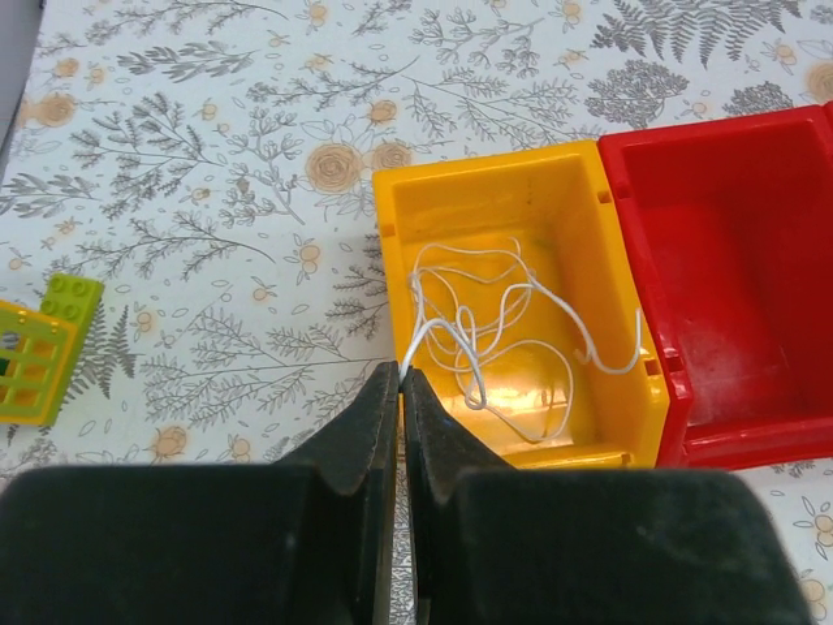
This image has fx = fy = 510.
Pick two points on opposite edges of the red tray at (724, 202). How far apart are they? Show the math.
Actual size ≈ 17.9 cm
Edge pixels: (715, 123), (764, 463)
Size in the image = √((764 − 715)² + (463 − 123)²) = 344 px
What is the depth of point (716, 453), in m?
0.258
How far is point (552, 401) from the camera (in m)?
0.304
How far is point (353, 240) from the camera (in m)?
0.342
